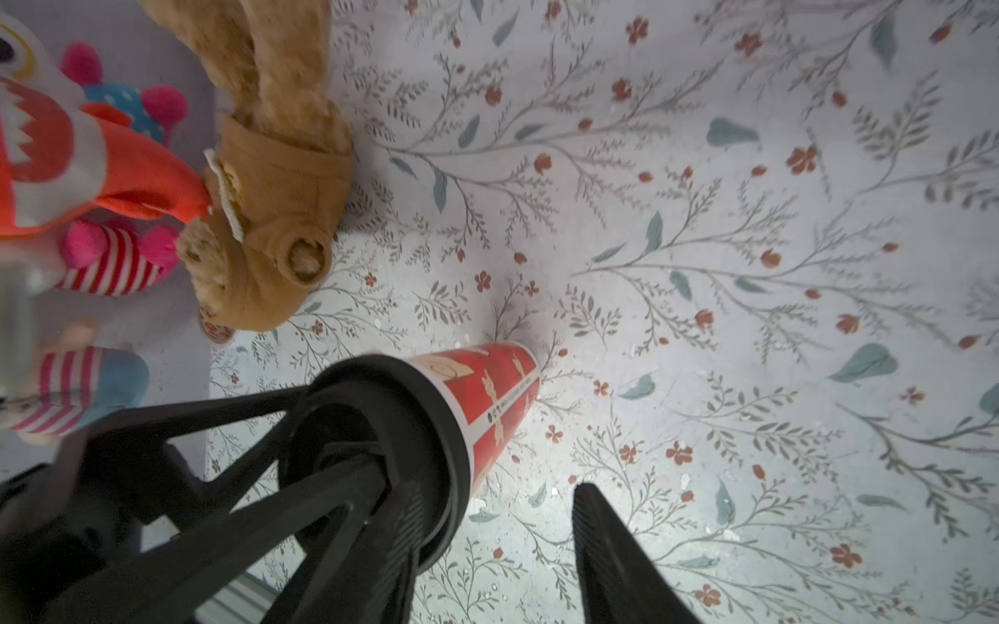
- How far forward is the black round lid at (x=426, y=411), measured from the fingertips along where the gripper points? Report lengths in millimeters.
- Estimated 42 mm.
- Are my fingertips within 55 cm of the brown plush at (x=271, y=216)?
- yes
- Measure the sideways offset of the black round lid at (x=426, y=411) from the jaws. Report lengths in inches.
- 1.1 in left or so.
